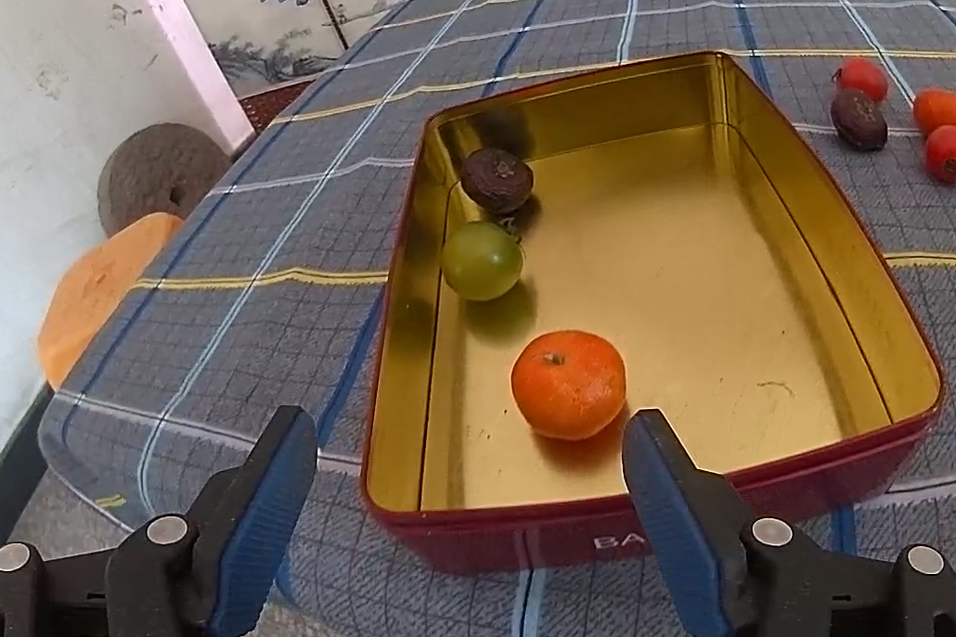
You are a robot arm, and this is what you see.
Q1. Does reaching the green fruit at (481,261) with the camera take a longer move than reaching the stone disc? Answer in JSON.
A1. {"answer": "no"}

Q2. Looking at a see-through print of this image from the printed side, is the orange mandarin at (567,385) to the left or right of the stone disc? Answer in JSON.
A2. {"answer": "right"}

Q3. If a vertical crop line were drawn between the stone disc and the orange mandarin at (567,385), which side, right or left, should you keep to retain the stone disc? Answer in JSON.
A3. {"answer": "left"}

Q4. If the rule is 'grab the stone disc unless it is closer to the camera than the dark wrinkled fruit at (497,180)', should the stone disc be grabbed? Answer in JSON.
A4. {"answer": "yes"}

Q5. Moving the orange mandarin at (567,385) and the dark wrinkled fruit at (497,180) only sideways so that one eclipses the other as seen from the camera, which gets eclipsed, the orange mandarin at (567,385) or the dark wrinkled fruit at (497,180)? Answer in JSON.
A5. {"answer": "the dark wrinkled fruit"}

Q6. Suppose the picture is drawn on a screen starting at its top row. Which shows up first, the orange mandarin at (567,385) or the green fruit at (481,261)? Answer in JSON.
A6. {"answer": "the green fruit"}

